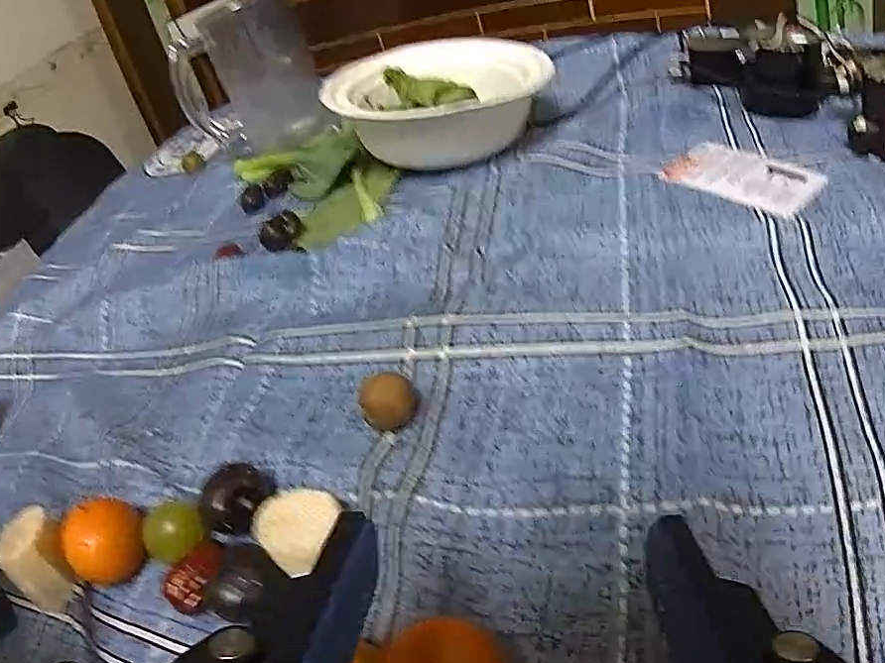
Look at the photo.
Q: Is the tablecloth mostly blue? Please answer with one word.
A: Yes
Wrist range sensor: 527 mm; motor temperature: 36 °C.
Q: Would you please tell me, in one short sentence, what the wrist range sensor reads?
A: The wrist range sensor reads 527 mm.
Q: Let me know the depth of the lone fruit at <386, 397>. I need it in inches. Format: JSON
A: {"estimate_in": 8.4}
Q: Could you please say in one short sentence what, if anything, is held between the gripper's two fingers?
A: Nothing appears to be held between the gripper's fingers.
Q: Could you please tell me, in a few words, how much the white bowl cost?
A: Can't tell from the photo.
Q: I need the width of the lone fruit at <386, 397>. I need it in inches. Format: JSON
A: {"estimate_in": 0.9}
